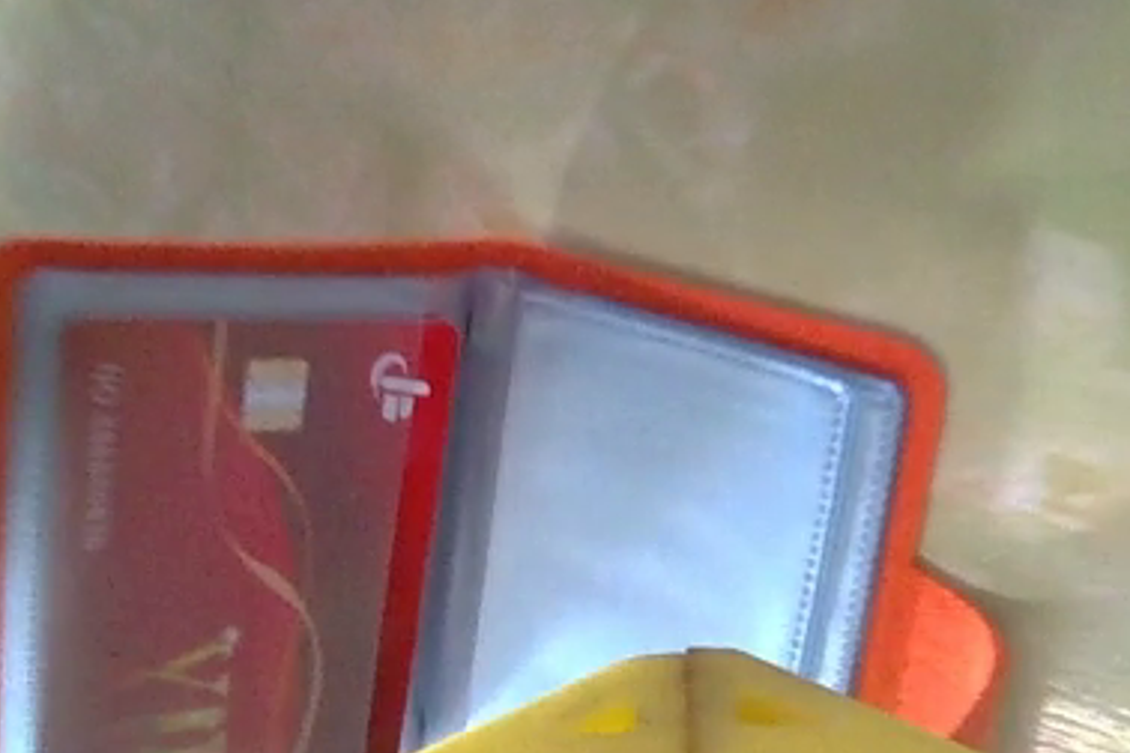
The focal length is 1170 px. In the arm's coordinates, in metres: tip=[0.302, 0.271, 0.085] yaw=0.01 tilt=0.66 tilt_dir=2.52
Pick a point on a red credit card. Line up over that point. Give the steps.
Red credit card: pixel (249, 461)
Going straight down, the gripper lands at: (979, 495)
Gap right in the picture ~ -0.094 m
Gap up in the picture ~ 0.004 m
Picture right, in the arm's axes = (cos(yaw), sin(yaw)) = (cos(0.01), sin(0.01)) = (1.000, 0.010)
Picture up, in the arm's axes = (-sin(yaw), cos(yaw)) = (-0.010, 1.000)
Move = gap right * picture right + gap up * picture up = -0.094 * (1.000, 0.010) + 0.004 * (-0.010, 1.000) = (-0.094, 0.003) m
Target = tip + move = (0.302, 0.271) + (-0.094, 0.003) = (0.208, 0.274) m
Distance to move = sqrt((-0.094)**2 + 0.003**2) = 0.094 m
Lined up to begin with (within 0.02 m)? 0.094 >= 0.02, so no
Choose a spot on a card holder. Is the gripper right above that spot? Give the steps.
Card holder: pixel (680, 464)
Going straight down, the gripper lands at: (979, 495)
Gap right in the picture ~ -0.040 m
Gap up in the picture ~ 0.002 m
Picture right, in the arm's axes = (cos(yaw), sin(yaw)) = (cos(0.01), sin(0.01)) = (1.000, 0.010)
Picture up, in the arm's axes = (-sin(yaw), cos(yaw)) = (-0.010, 1.000)
Move = gap right * picture right + gap up * picture up = -0.040 * (1.000, 0.010) + 0.002 * (-0.010, 1.000) = (-0.040, 0.002) m
Target = tip + move = (0.302, 0.271) + (-0.040, 0.002) = (0.262, 0.273) m
Distance to move = sqrt((-0.040)**2 + 0.002**2) = 0.040 m
Lined up (within 0.02 m)? 0.040 >= 0.02, so no
